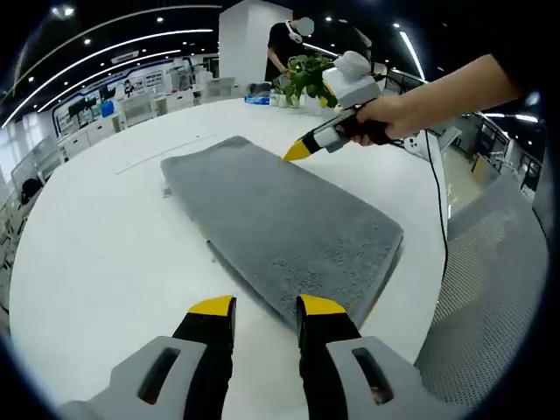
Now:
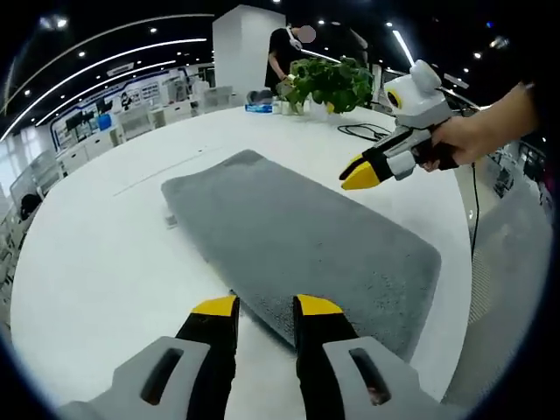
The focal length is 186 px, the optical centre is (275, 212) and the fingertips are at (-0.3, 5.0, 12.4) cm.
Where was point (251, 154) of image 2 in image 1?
[240, 139]
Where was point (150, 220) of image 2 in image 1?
[150, 193]
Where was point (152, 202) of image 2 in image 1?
[152, 179]
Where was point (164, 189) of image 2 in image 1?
[163, 166]
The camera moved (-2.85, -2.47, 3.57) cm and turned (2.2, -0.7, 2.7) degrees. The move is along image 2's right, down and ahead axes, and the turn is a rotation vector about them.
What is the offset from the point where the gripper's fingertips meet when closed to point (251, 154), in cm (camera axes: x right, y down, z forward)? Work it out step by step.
Match in image 1: (240, 139)
Lens distortion: too large to triangulate
Depth ≈ 32.8 cm
Right of the camera ≈ -4.5 cm
Down from the camera ≈ -10.7 cm
From the fingertips = (right, down, depth) - fingertips = (-4.5, -10.7, 32.8) - (-0.3, 5.0, 12.4) = (-4.2, -15.7, 20.4) cm
Between the fingers? no
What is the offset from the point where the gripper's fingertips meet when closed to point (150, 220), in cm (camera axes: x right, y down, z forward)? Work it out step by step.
Match in image 1: (150, 193)
Lens distortion: too large to triangulate
Depth ≈ 22.5 cm
Right of the camera ≈ -18.1 cm
Down from the camera ≈ 1.2 cm
From the fingertips = (right, down, depth) - fingertips = (-18.1, 1.2, 22.5) - (-0.3, 5.0, 12.4) = (-17.8, -3.8, 10.1) cm
Between the fingers? no
